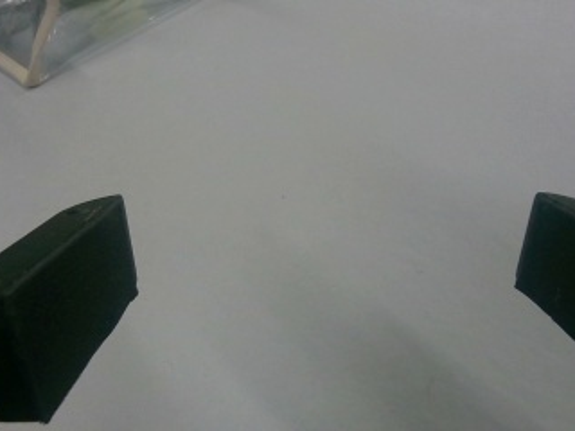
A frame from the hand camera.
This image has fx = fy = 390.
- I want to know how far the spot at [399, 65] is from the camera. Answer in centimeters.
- around 24.1 centimeters
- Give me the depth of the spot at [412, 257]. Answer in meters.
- around 0.156 meters
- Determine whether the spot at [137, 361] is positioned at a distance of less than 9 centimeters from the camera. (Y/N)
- N
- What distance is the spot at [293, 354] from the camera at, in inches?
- around 5.5 inches
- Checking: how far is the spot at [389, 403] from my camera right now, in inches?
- around 4.9 inches
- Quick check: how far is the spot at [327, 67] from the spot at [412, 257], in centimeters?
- around 15.1 centimeters
